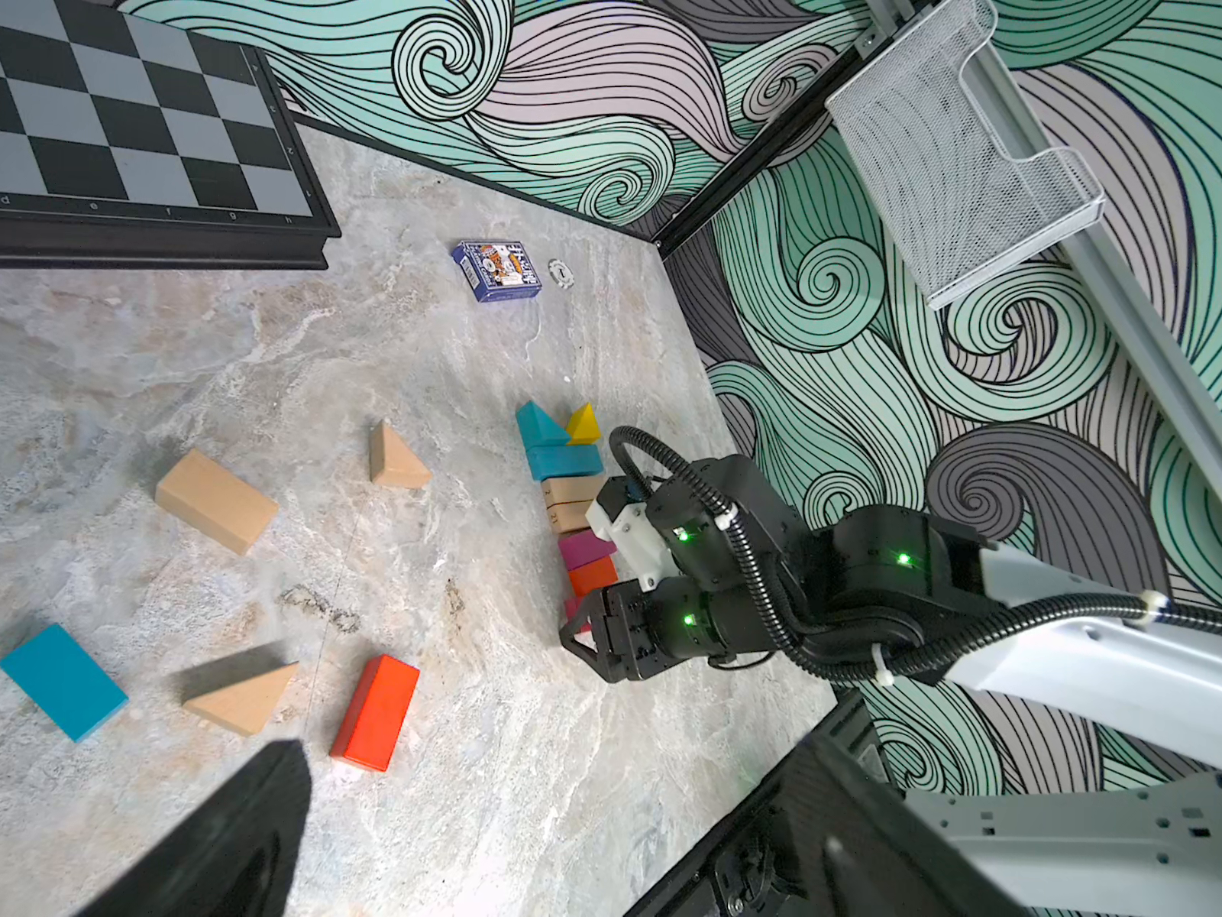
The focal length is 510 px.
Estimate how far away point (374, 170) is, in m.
0.522
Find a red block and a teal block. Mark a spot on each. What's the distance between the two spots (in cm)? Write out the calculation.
Red block: pixel (367, 737), depth ≈ 31.1 cm
Teal block: pixel (57, 673), depth ≈ 24.6 cm
Difference in the image plane ≈ 14.0 cm
Depth difference = 31.1 - 24.6 = 6.5 cm
Total distance = √(difference in the image plane² + depth difference²) = √(14.0² + 6.5²) = 15.4 cm
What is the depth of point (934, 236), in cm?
57.3
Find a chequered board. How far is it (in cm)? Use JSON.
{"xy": [46, 106], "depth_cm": 32.0}
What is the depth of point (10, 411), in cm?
28.8
